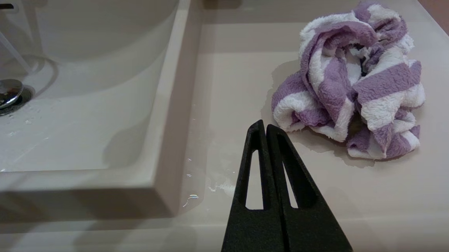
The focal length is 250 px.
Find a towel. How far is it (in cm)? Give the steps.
Location: (349, 85)
Edge pixels: (299, 55), (424, 102)
Size in pixels = sqrt((424 - 299)^2 + (102 - 55)^2) = 134 px
True size: about 13.6 cm
Depth = focal length * true size / size in pixels = 250 * 13.6 / 134 = 25.4 cm
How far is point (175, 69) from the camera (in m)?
0.252
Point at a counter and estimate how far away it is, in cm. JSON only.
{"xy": [428, 187], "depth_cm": 22.3}
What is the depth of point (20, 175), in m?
0.177
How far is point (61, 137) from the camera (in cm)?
32.1
